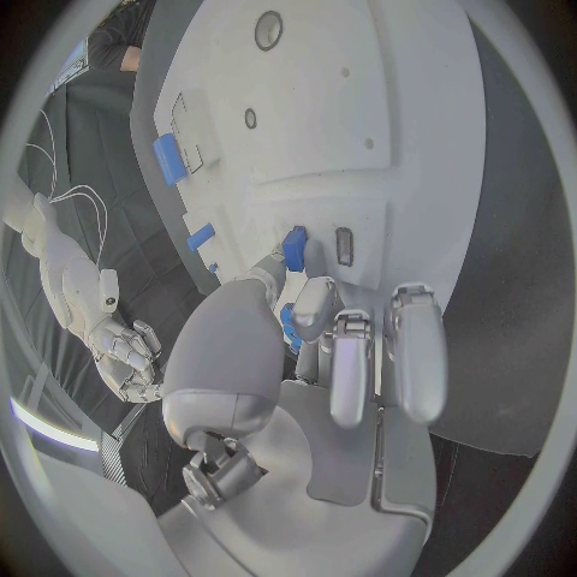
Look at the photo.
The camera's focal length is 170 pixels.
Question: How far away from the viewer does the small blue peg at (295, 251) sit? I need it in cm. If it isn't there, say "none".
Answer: The camera is 11.0 centimetres from the small blue peg at (295, 251).

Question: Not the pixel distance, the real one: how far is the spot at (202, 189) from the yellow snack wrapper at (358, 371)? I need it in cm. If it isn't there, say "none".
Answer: none

